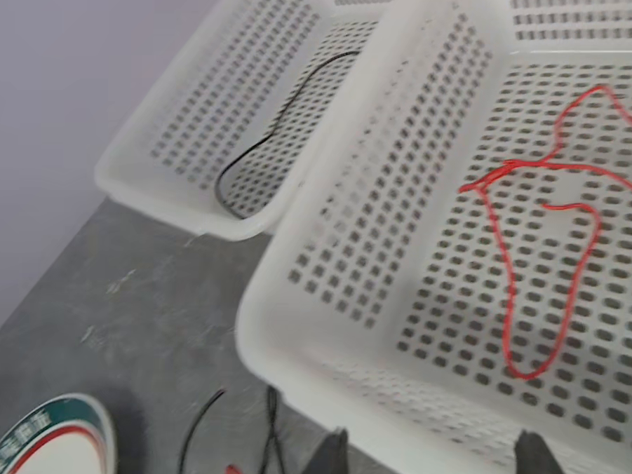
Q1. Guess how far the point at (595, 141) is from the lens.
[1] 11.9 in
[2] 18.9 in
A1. 1

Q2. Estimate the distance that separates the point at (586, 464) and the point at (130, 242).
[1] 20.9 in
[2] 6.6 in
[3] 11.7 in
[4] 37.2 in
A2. 1

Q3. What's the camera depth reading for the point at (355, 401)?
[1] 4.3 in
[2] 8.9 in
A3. 2

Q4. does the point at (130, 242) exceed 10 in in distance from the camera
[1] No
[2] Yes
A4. 2

